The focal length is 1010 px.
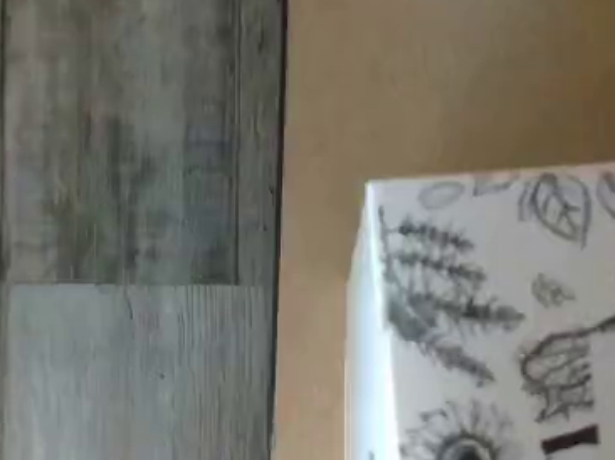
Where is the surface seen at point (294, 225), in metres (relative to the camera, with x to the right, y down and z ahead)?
(-0.004, -0.001, 0.308)

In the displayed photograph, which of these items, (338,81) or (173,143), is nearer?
(338,81)

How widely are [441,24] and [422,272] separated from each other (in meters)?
0.206

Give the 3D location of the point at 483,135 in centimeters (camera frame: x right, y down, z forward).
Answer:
(5.4, -2.9, 31.0)

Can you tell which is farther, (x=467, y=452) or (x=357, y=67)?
(x=357, y=67)

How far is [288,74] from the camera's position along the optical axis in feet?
1.033

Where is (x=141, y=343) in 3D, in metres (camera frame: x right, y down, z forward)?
(-0.061, 0.042, 0.375)

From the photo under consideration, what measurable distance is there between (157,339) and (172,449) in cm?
4.0

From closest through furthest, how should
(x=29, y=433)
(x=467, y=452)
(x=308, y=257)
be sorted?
(x=467, y=452)
(x=308, y=257)
(x=29, y=433)

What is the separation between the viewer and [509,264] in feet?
0.403

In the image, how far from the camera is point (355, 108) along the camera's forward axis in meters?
0.312

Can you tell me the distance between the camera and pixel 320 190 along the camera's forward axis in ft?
1.014

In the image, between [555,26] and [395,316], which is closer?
[395,316]

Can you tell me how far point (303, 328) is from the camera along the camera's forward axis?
0.999ft

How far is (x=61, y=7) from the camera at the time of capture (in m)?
0.390

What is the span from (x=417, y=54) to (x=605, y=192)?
0.639ft

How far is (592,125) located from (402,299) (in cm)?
20.8

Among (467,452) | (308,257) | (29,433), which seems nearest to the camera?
(467,452)

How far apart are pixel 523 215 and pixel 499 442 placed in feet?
0.091

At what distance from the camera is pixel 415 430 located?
11.9 centimetres

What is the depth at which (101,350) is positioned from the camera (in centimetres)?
37.5

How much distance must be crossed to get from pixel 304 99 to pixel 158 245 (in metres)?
0.098

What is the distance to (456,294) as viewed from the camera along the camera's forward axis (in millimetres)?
122
